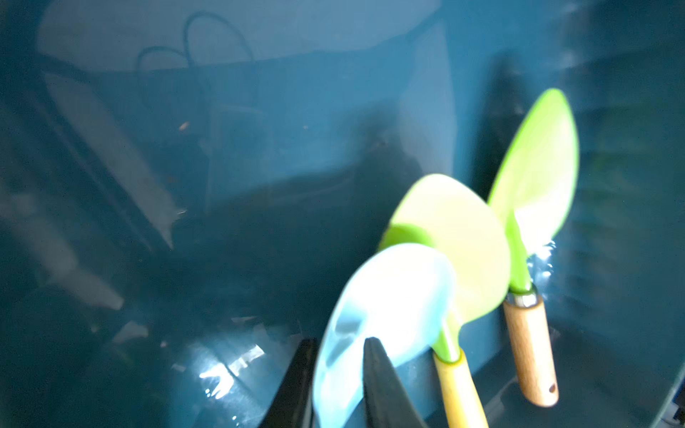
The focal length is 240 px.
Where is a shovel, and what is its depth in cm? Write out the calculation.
Pixel: (533, 188)
Opposite edges: (517, 371), (541, 95)
Size in pixels = sqrt((541 - 517)^2 + (371 - 95)^2) = 277 px
Physical size: about 16.8 cm
Depth = focal length * physical size / size in pixels = 240 * 16.8 / 277 = 14.6 cm
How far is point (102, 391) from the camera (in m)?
0.09
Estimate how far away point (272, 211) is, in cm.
8.9
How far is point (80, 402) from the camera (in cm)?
8.5
